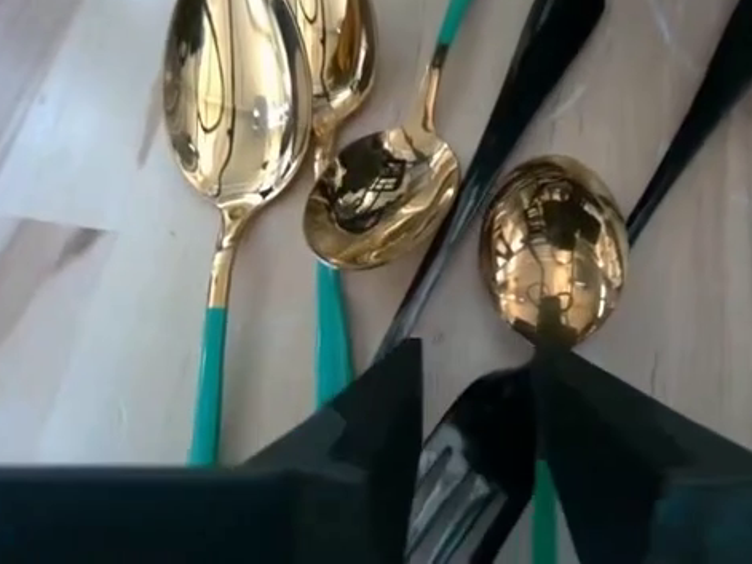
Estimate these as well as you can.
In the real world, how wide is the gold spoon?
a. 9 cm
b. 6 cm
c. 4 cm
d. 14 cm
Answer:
c.
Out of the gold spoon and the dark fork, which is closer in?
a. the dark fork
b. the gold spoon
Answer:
b.
